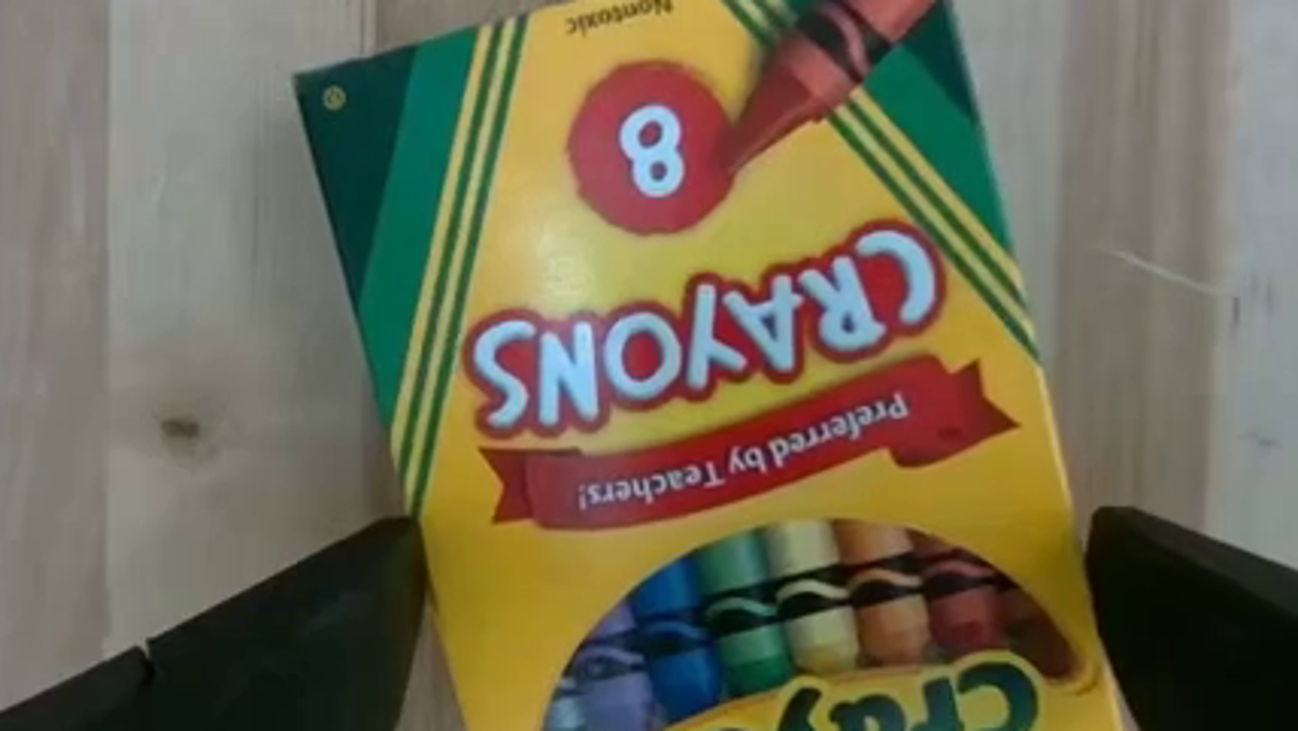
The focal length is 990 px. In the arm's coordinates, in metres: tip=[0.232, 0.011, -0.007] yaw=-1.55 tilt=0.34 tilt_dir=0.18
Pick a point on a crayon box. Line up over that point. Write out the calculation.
Crayon box: at (735, 438)
Where the gripper would land: (779, 568)
Offset right in the image ≈ -0.005 m
Offset up in the image ≈ 0.014 m
Image right, in the arm's axes = (cos(yaw), sin(yaw)) = (cos(-1.55), sin(-1.55)) = (0.021, -1.000)
Image up, in the arm's axes = (-sin(yaw), cos(yaw)) = (1.000, 0.021)
Move = offset right * image right + offset up * image up = -0.005 * (0.021, -1.000) + 0.014 * (1.000, 0.021) = (0.014, 0.005) m
New position = tip + move = (0.232, 0.011) + (0.014, 0.005) = (0.246, 0.016) m
Length of the move = sqrt(0.014^2 + 0.005^2) = 0.015 m
Lined up to begin with (within 0.02 m)? 0.015 < 0.02, so yes
